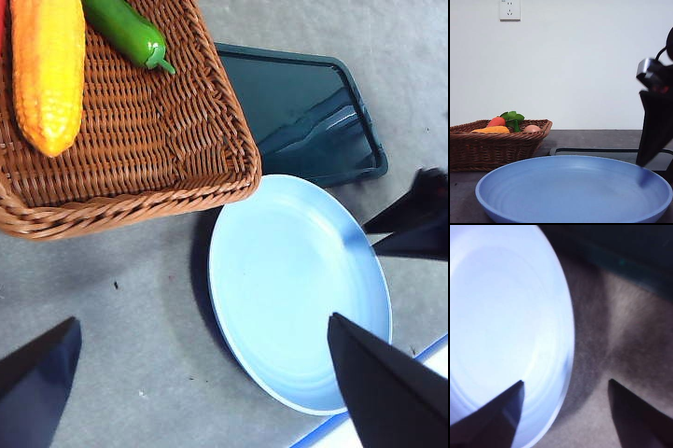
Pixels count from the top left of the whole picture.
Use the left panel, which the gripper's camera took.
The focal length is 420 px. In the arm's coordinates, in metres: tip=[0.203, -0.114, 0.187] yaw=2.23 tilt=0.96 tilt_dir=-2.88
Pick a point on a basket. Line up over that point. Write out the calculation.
Basket: pixel (124, 181)
Where the gripper would land: (70, 395)
Gap right in the picture ≈ 0.012 m
Gap up in the picture ≈ 0.146 m
Picture right, in the arm's axes = (cos(yaw), sin(yaw)) = (cos(2.23), sin(2.23)) = (-0.612, 0.790)
Picture up, in the arm's axes = (-sin(yaw), cos(yaw)) = (-0.790, -0.612)
Move = gap right × picture right + gap up × picture up = 0.012 × (-0.612, 0.790) + 0.146 × (-0.790, -0.612) = (-0.123, -0.080) m
Goal = tip + move = (0.203, -0.114) + (-0.123, -0.080) = (0.080, -0.194) m
Length of the move = √((-0.123)² + (-0.080)²) = 0.147 m
Lined up to begin with (within 0.02 m)? 0.147 ≥ 0.02, so no
